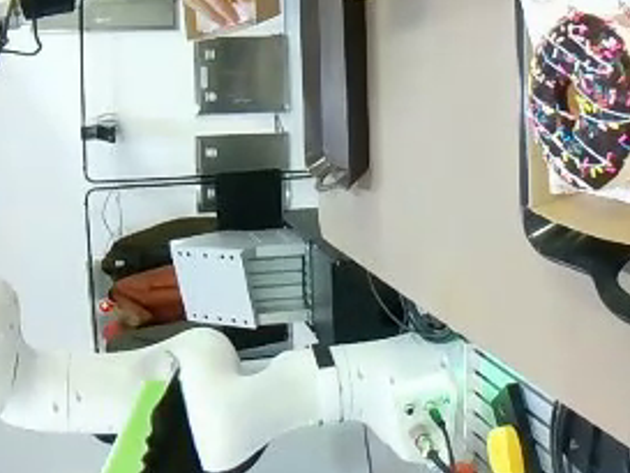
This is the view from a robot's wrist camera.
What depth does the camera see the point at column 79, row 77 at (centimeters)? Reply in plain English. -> In this image, the depth of the point at column 79, row 77 is roughly 441 cm.
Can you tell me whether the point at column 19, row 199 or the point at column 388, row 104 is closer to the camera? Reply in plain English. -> Looking at the point at column 19, row 199 and the point at column 388, row 104, the camera sits closer to the point at column 388, row 104.
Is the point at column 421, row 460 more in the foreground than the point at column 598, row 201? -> no
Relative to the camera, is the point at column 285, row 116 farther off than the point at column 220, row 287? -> yes
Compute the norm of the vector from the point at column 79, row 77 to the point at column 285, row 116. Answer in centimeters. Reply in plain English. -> The point at column 79, row 77 and the point at column 285, row 116 are 116 cm apart.
